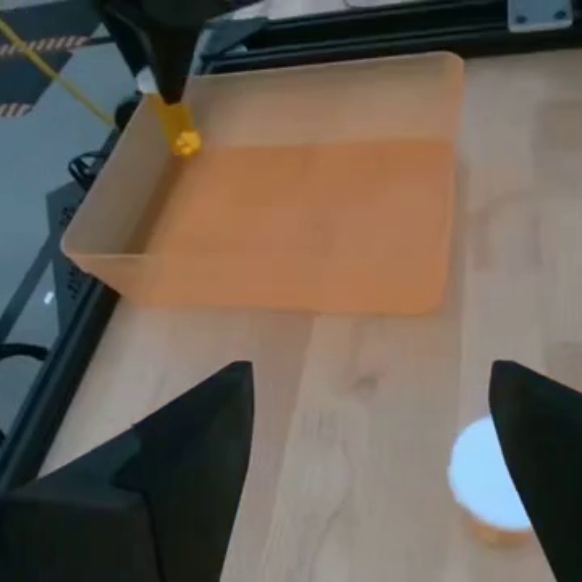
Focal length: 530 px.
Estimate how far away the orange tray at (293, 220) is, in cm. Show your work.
Real size ~ 25.4 cm
Opposite edges: (101, 172), (455, 185)
Apparent size = sqrt((455 - 101)**2 + (185 - 172)**2) = 354 px
Distance = focal length * real size / apparent size = 530 * 25.4 / 354 = 38.0 cm
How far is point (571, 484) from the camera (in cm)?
7.7
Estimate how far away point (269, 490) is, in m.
0.29
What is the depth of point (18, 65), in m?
2.60
